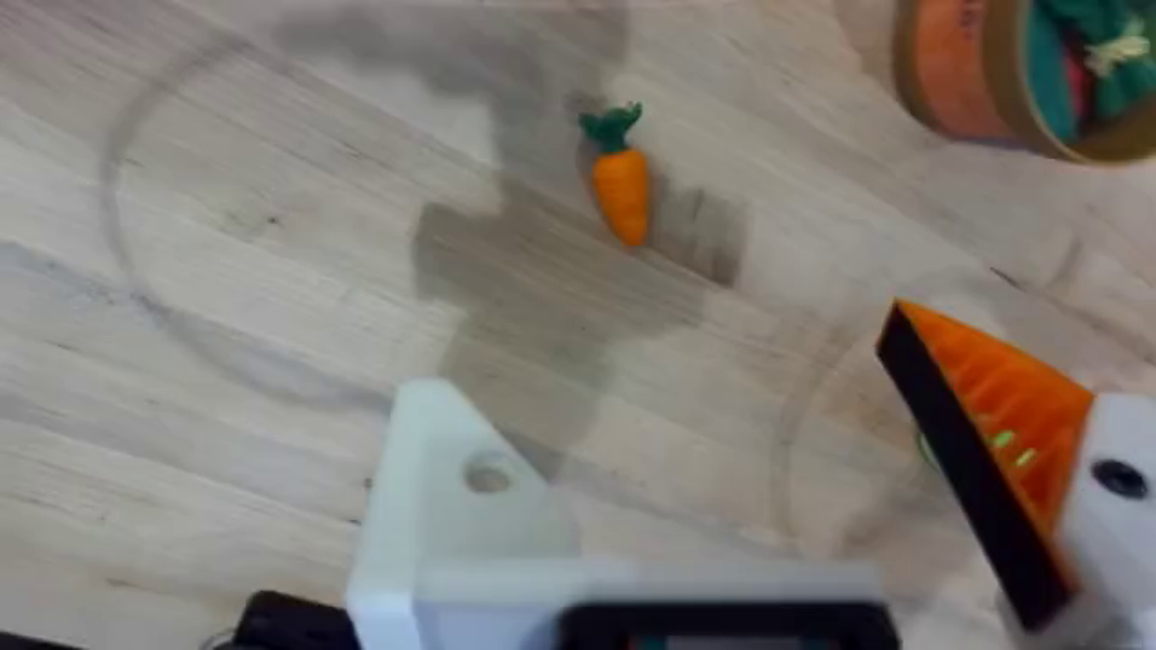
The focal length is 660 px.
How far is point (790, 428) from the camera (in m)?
0.427
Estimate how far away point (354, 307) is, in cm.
36.1
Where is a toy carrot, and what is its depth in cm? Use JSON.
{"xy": [620, 165], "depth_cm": 34.6}
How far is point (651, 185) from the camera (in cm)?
37.8
